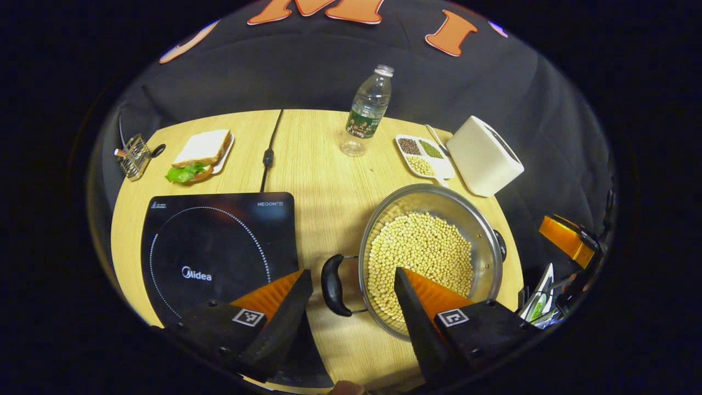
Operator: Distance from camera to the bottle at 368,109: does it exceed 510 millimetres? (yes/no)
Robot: No.
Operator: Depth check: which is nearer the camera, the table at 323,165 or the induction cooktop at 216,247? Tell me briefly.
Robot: Should be the induction cooktop.
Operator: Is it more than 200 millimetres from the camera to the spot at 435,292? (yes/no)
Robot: No.
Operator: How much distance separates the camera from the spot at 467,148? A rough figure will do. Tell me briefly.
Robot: Estimated at 351 millimetres.
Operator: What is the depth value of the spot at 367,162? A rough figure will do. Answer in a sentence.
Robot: I'd estimate 345 millimetres.
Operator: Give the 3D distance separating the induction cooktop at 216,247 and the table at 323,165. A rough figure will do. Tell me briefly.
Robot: 235 millimetres or so.
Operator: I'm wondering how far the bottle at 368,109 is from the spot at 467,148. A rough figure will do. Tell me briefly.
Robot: Roughly 283 millimetres.
